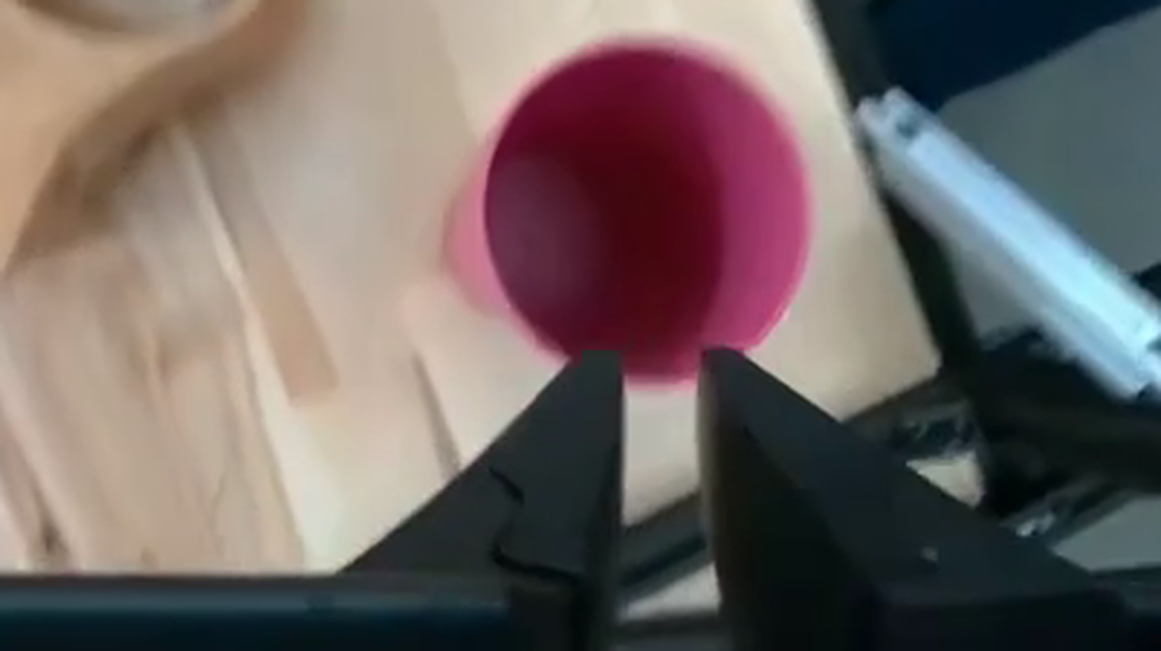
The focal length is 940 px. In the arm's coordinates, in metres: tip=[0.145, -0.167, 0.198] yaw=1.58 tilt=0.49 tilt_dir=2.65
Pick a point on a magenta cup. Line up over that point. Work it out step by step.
Magenta cup: pixel (629, 224)
Going straight down, the gripper lands at: (460, 336)
Error right in the image ~ 0.056 m
Error up in the image ~ 0.037 m
Image right, in the arm's axes = (cos(yaw), sin(yaw)) = (cos(1.58), sin(1.58)) = (-0.009, 1.000)
Image up, in the arm's axes = (-sin(yaw), cos(yaw)) = (-1.000, -0.009)
Move = error right * image right + error up * image up = 0.056 * (-0.009, 1.000) + 0.037 * (-1.000, -0.009) = (-0.038, 0.056) m
New position = tip + move = (0.145, -0.167) + (-0.038, 0.056) = (0.107, -0.111) m
Length of the move = sqrt((-0.038)**2 + 0.056**2) = 0.068 m
Lined up before the move (within 0.02 m)? 0.068 >= 0.02, so no
